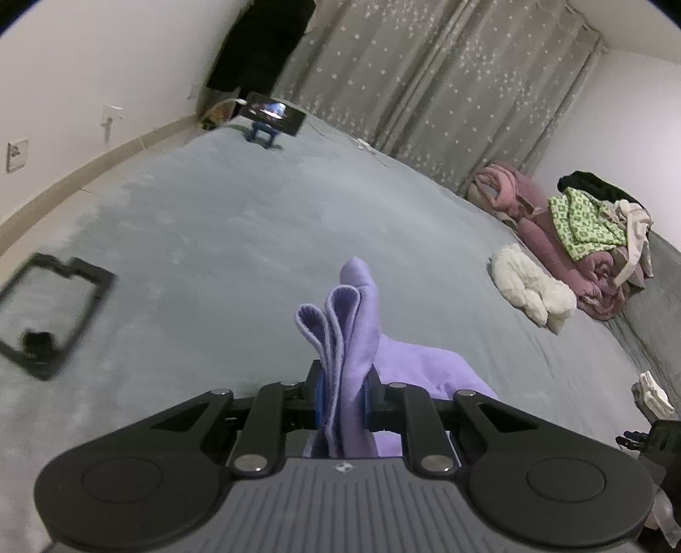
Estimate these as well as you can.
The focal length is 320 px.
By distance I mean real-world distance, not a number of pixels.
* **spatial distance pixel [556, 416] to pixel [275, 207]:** 58 centimeters
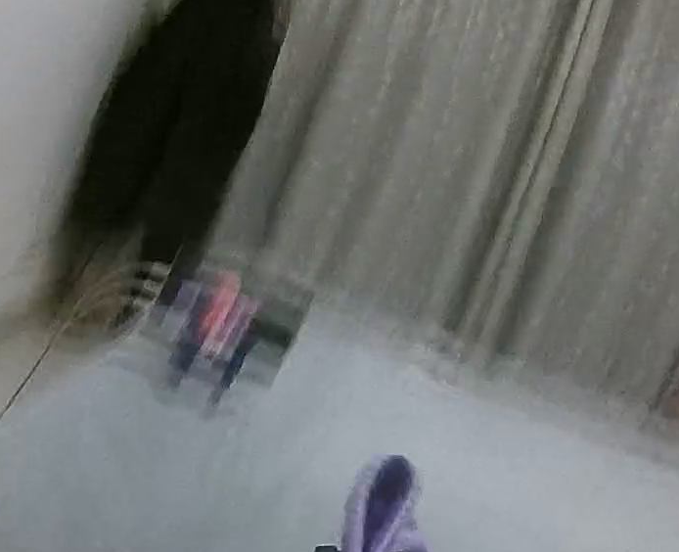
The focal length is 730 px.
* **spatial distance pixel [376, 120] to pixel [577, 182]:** 72 centimeters
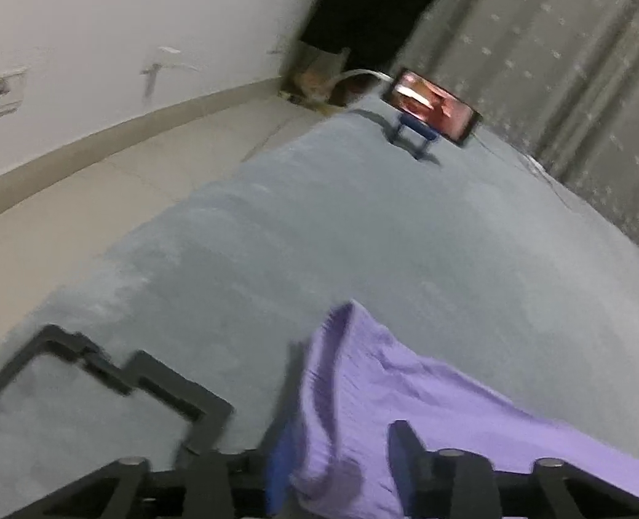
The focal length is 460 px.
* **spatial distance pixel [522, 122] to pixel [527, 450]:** 223 centimeters
